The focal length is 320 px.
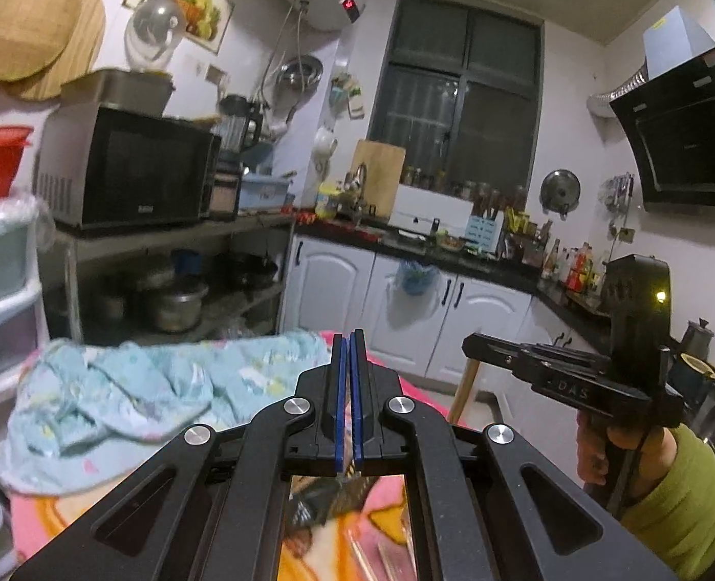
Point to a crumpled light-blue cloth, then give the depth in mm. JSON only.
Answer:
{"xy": [137, 395], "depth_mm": 393}

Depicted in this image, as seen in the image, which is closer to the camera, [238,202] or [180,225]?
[180,225]

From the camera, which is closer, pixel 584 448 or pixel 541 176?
pixel 584 448

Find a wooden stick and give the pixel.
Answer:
(463, 389)

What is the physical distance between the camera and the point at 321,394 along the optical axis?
0.294 ft

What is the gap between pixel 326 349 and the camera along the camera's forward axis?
76.3 cm

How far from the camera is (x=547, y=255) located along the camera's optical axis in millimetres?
1745

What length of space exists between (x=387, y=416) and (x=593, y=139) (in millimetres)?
2421

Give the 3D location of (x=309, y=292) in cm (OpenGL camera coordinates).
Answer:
(-24.9, -0.8, -163.1)

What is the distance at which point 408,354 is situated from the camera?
1615 millimetres

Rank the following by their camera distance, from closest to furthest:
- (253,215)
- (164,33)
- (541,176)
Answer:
(164,33) → (253,215) → (541,176)

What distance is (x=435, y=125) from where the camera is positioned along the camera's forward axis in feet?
6.389

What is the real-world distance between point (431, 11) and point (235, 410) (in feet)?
8.968

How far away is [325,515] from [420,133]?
2.207m

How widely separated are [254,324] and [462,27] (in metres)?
2.514

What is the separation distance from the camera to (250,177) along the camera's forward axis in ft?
3.633

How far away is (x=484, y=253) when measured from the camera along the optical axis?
1.835 m

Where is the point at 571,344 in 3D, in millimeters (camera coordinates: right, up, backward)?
(792, -211, -964)

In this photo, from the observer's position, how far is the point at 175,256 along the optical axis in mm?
1016
